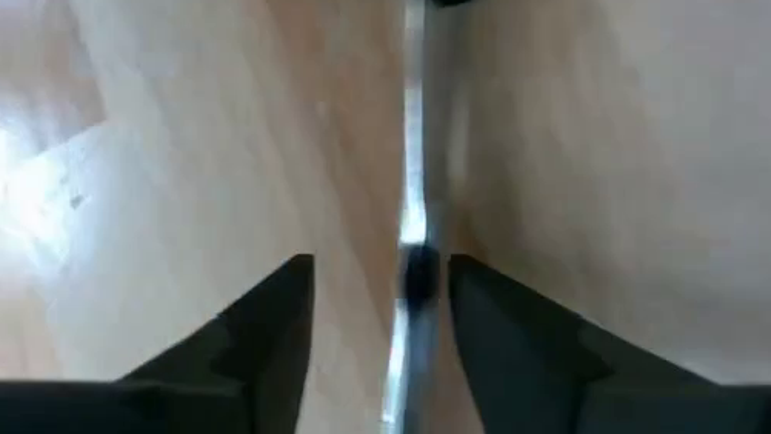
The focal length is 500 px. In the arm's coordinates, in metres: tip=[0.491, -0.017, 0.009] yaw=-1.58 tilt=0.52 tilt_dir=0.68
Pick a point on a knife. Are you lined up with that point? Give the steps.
Knife: at (416, 150)
Going straight down, the gripper lands at: (399, 268)
Gap right in the image ≈ 0.004 m
Gap up in the image ≈ 0.028 m
Image right, in the arm's axes = (cos(yaw), sin(yaw)) = (cos(-1.58), sin(-1.58)) = (-0.009, -1.000)
Image up, in the arm's axes = (-sin(yaw), cos(yaw)) = (1.000, -0.009)
Move = gap right × image right + gap up × image up = 0.004 × (-0.009, -1.000) + 0.028 × (1.000, -0.009) = (0.028, -0.004) m
New position = tip + move = (0.491, -0.017) + (0.028, -0.004) = (0.519, -0.021) m
Distance to move = √(0.028² + (-0.004)²) = 0.028 m
Lined up (within 0.02 m)? 0.028 ≥ 0.02, so no
